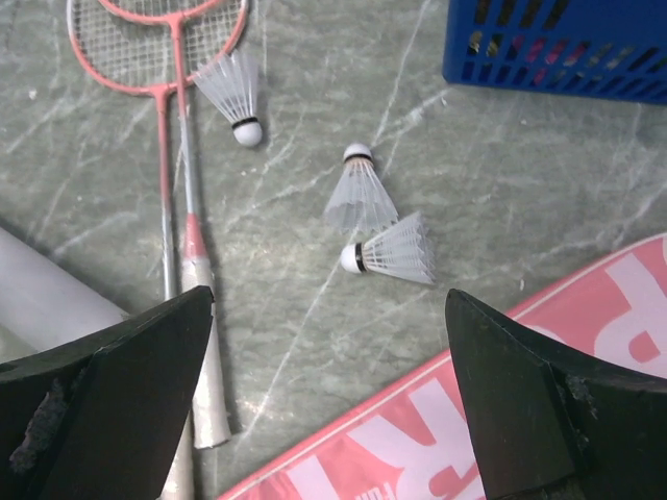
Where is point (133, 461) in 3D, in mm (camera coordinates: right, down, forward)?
(-49, 51, 96)

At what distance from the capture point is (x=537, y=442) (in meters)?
0.080

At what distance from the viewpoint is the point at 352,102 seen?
40.3 centimetres

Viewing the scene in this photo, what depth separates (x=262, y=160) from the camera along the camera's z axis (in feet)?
1.320

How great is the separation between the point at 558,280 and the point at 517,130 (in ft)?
0.472

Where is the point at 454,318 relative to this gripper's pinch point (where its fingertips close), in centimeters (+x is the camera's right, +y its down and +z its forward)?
(4.3, 0.5, -1.2)

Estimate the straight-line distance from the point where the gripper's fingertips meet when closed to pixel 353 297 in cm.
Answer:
22.8

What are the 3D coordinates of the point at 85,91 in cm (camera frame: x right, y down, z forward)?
(-27.3, -16.7, 43.2)

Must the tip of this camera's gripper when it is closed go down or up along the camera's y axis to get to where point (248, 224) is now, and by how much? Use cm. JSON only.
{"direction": "up", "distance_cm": 4.1}

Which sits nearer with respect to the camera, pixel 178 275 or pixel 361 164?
pixel 361 164

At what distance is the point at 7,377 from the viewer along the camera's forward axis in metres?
0.070

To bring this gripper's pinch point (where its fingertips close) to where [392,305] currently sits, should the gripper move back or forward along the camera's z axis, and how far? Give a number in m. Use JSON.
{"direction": "forward", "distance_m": 0.221}

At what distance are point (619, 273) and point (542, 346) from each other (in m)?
0.300

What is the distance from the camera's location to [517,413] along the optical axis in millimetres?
89

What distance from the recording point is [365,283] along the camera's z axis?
1.232 feet

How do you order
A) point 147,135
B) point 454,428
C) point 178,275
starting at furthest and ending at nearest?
point 147,135 > point 178,275 > point 454,428

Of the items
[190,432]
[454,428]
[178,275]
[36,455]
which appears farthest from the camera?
[178,275]

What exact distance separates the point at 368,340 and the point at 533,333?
276mm

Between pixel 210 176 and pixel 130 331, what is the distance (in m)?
0.328

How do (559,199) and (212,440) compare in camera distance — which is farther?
(559,199)

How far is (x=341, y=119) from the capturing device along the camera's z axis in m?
0.401

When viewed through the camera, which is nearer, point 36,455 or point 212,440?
point 36,455

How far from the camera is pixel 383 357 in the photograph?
365 millimetres

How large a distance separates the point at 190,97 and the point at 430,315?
0.324 m

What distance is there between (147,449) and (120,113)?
1.370 feet

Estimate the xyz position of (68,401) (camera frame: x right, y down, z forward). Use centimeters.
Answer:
(-5.0, 2.8, 7.3)

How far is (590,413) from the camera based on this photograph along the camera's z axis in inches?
2.45
